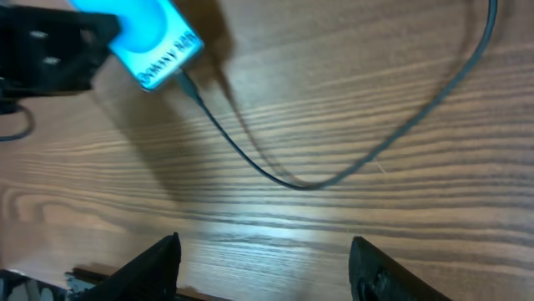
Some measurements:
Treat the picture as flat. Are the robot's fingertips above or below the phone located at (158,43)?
below
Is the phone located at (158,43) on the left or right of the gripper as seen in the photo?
left
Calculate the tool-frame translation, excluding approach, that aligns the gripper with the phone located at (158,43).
left by 9.2 cm, then up by 5.8 cm
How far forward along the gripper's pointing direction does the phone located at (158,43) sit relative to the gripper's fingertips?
17.8 cm
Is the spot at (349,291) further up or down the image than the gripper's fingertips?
down
